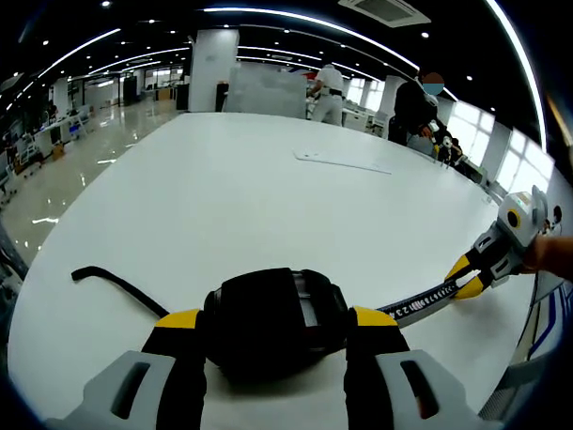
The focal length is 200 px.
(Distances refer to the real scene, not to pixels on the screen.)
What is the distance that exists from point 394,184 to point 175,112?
5.116 metres

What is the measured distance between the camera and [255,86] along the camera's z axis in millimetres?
913

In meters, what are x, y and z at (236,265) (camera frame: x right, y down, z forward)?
(-0.051, 0.051, 0.192)

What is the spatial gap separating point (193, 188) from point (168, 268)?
156mm

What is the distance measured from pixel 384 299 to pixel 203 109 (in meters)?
4.745

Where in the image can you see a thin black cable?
[110, 278]

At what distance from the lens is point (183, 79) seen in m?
3.587

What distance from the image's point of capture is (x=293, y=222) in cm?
26.3

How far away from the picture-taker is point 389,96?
15.285ft

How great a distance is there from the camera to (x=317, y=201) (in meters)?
0.320

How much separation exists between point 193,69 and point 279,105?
3801 millimetres

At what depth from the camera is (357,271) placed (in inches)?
8.32

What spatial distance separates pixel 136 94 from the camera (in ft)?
11.588

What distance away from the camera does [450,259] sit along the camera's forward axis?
0.846ft

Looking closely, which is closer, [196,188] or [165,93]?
[196,188]

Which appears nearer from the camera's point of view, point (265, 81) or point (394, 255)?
point (394, 255)

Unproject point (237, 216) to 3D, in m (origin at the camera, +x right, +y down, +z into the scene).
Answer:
(-0.064, 0.002, 0.254)

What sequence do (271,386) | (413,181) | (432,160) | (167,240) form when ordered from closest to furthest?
(271,386) < (167,240) < (413,181) < (432,160)
